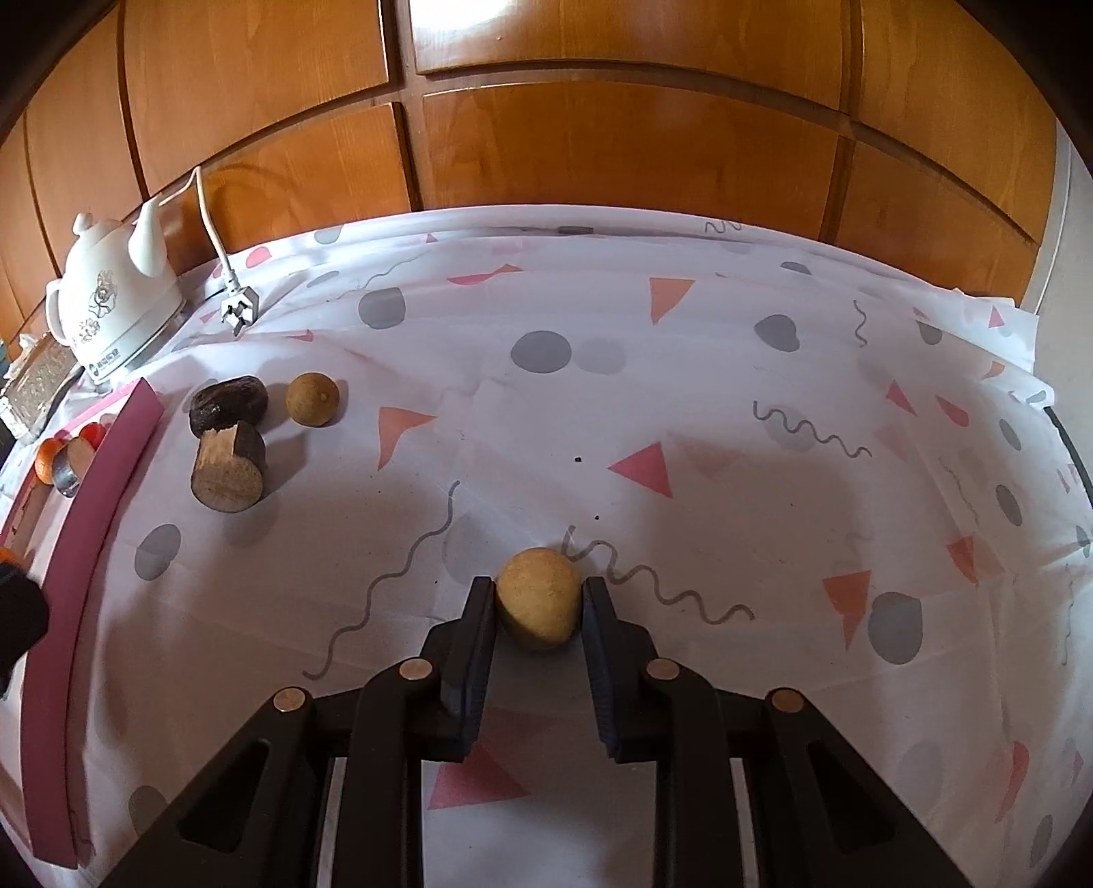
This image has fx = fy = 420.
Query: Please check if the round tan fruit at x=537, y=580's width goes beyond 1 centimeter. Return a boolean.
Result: True
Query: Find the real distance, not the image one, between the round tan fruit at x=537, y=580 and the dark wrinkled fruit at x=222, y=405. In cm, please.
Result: My estimate is 16.6 centimeters.
